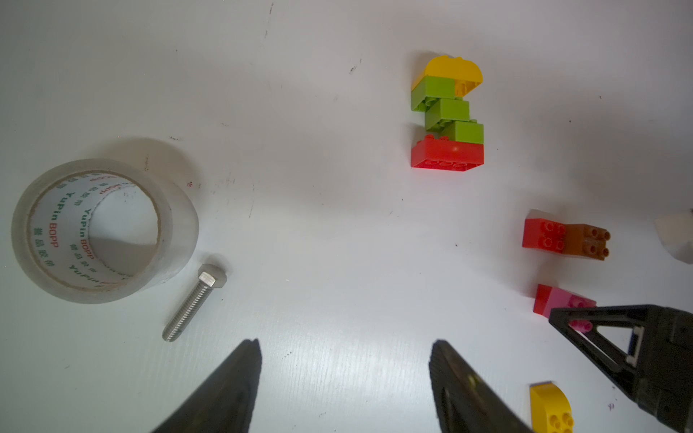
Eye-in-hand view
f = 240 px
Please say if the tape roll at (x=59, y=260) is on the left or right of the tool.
left
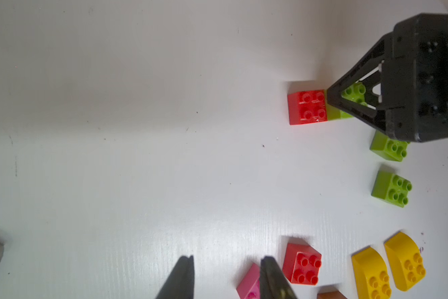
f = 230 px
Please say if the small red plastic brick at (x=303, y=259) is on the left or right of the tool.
right
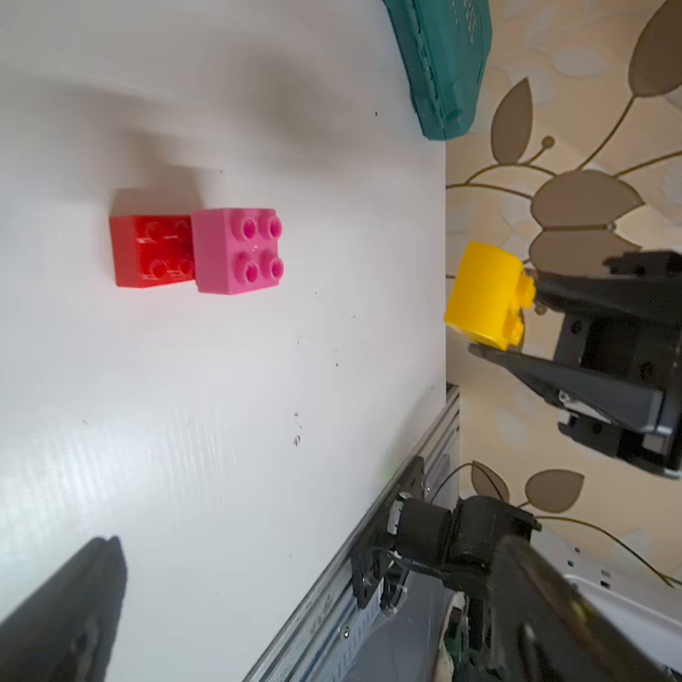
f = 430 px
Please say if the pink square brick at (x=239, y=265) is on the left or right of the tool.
left
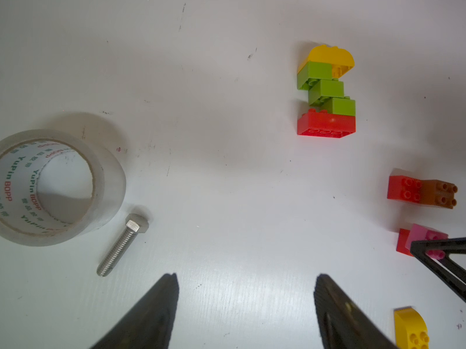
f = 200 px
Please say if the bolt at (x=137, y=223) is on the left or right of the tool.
left
